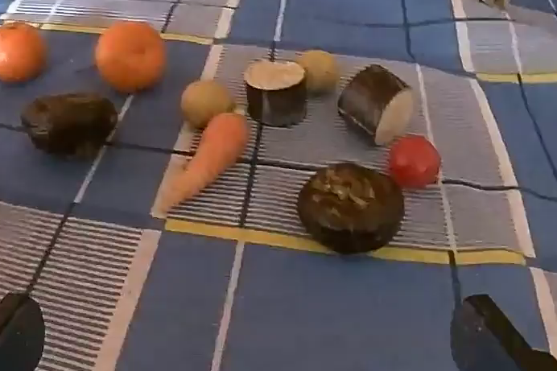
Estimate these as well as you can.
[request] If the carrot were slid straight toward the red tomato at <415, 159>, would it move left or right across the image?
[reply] Right
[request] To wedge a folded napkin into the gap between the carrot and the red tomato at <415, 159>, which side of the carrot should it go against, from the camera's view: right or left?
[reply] Right
